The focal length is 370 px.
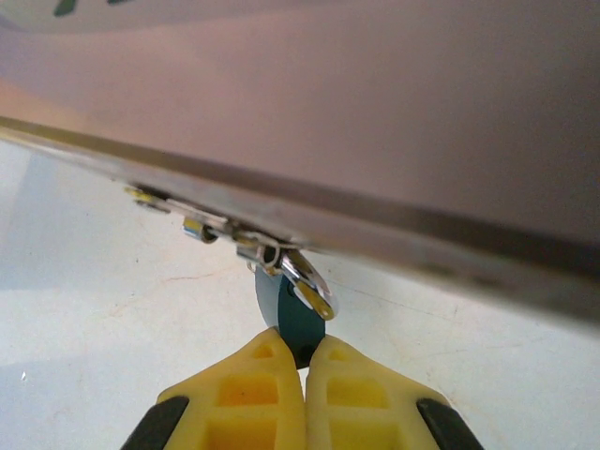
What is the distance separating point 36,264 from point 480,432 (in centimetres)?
24.5

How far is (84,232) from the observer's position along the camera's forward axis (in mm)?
198

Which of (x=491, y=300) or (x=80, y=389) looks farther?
(x=80, y=389)

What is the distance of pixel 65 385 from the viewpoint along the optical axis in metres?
0.183

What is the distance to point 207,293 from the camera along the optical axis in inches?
5.58

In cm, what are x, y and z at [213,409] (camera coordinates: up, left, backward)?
(-3.0, 1.4, -6.0)

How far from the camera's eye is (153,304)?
0.157 meters

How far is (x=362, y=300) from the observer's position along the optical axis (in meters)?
0.109

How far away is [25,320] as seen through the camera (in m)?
0.216

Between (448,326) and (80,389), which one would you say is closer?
(448,326)

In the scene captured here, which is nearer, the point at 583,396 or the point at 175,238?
the point at 583,396

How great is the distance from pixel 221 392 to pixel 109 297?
133mm

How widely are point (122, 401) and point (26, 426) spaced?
3.31 inches

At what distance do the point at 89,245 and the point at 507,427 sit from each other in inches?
7.71

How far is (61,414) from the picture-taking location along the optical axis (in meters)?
0.180

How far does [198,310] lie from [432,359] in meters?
0.088

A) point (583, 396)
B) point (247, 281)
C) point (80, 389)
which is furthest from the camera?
point (80, 389)

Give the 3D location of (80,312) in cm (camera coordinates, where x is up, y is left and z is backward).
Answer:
(-4.5, 11.2, -18.7)

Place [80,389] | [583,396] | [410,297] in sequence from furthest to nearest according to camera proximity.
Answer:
[80,389] > [410,297] > [583,396]

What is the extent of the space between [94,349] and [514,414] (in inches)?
6.85

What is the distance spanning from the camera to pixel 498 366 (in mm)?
88

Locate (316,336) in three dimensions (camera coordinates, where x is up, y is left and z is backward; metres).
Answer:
(-0.027, -0.004, -0.089)

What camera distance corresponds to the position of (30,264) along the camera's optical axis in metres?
0.225
